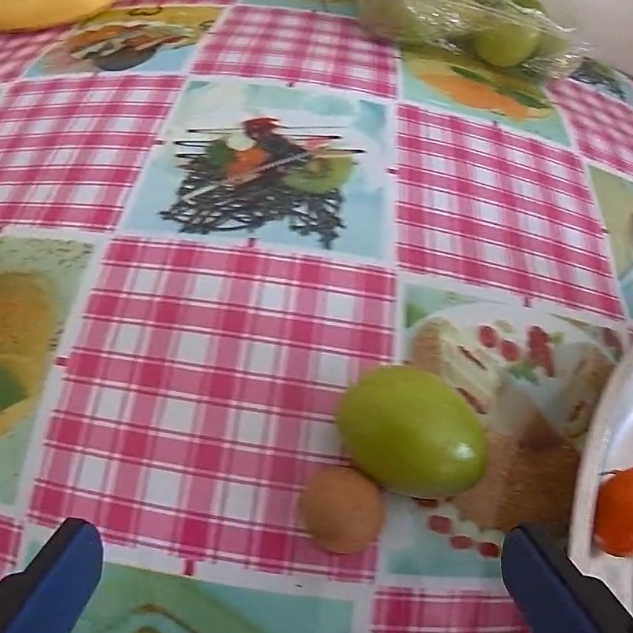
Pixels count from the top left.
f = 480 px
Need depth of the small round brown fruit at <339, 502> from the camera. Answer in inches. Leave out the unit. 5.6
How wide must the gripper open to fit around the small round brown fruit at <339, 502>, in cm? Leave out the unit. 2.8
